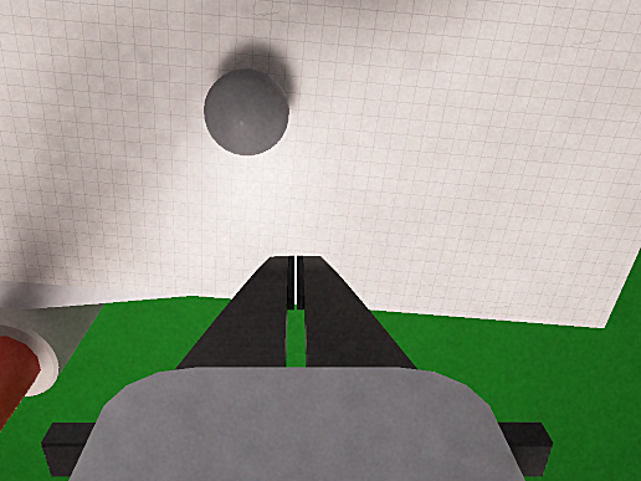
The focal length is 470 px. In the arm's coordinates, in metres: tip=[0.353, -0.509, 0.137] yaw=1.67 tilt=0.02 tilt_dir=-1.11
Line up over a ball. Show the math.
Ball: at (246, 112)
Spot straight below the gripper: (299, 123)
Gap right in the image ≈ -0.032 m
Gap up in the image ≈ 0.020 m
Image right, in the arm's axes = (cos(yaw), sin(yaw)) = (cos(1.67), sin(1.67)) = (-0.099, 0.995)
Image up, in the arm's axes = (-sin(yaw), cos(yaw)) = (-0.995, -0.099)
Move = gap right · image right + gap up · image up = -0.032 · (-0.099, 0.995) + 0.020 · (-0.995, -0.099) = (-0.017, -0.034) m
Target = tip + move = (0.353, -0.509) + (-0.017, -0.034) = (0.336, -0.543) m
Distance to move = √((-0.017)² + (-0.034)²) = 0.038 m
Lined up already (within 0.02 m)? 0.038 ≥ 0.02, so no
